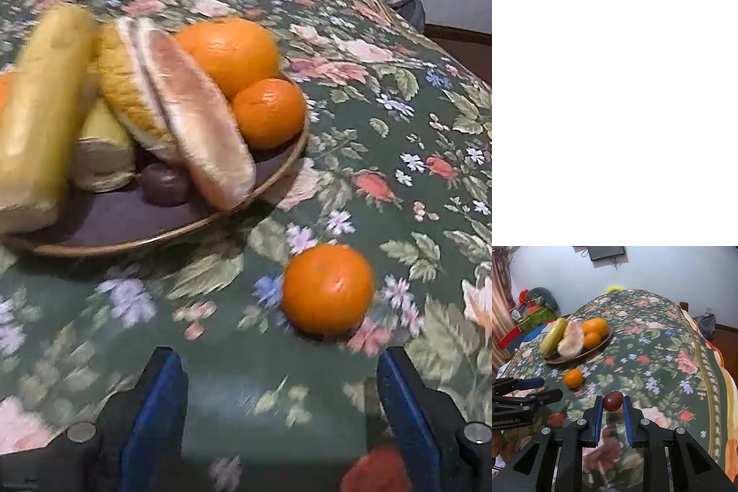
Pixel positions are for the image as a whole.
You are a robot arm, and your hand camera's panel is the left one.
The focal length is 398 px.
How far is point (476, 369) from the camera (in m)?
0.146
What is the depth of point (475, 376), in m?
0.144
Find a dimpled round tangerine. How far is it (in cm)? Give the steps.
Position in the image: (328, 289)
Edges: (315, 336), (340, 243)
Size in pixels = √((340 − 315)² + (336 − 243)²) = 96 px
Physical size ≈ 3.5 cm
Depth = focal length × physical size / size in pixels = 398 × 3.5 / 96 = 14.5 cm
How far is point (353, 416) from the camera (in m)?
0.132
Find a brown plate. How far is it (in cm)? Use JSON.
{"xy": [126, 231], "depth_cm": 15.3}
